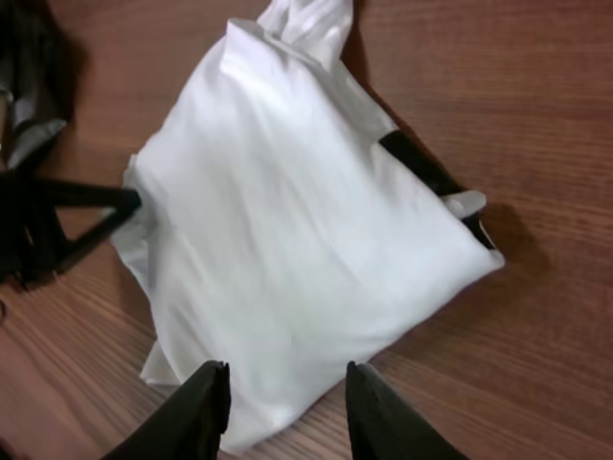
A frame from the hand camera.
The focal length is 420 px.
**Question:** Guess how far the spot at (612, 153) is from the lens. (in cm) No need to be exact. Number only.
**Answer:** 18

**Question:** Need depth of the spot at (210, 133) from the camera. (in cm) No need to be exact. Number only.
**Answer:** 26

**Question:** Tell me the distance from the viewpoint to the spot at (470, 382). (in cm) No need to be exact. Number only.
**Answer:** 21

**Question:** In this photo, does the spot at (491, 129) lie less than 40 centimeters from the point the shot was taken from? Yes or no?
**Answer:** yes

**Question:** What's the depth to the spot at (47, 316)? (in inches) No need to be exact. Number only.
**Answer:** 16

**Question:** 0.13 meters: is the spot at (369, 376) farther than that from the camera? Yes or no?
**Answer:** no

